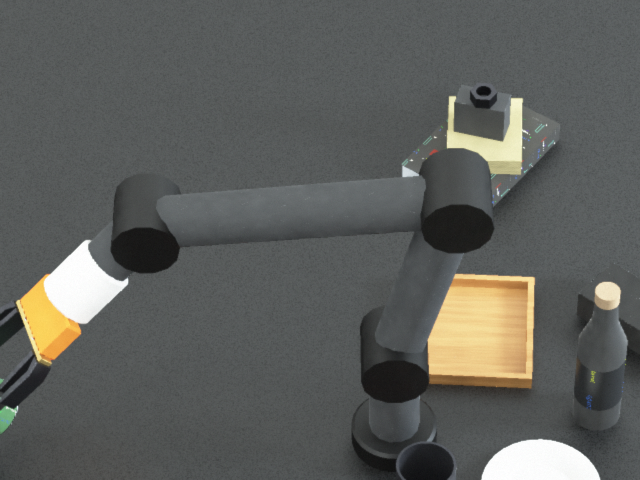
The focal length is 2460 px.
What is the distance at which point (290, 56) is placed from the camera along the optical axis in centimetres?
358.2

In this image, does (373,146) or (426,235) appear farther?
(373,146)

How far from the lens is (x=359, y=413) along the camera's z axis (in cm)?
308.4

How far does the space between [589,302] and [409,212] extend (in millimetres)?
506

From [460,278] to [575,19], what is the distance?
0.559 meters

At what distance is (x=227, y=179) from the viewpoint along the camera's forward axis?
11.204ft

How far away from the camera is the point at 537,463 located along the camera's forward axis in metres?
3.062

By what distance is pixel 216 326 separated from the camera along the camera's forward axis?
3.233 m

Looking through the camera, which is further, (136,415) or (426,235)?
(136,415)

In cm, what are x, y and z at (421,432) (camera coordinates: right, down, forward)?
(12.6, 23.9, 306.1)

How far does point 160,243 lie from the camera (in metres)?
2.894

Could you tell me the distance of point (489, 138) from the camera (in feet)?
11.077

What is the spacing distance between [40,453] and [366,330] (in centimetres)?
45.5

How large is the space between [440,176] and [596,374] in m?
0.411

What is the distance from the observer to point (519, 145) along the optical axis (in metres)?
3.369

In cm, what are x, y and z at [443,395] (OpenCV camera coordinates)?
(15.8, 19.9, 314.6)

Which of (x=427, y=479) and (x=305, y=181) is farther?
(x=305, y=181)
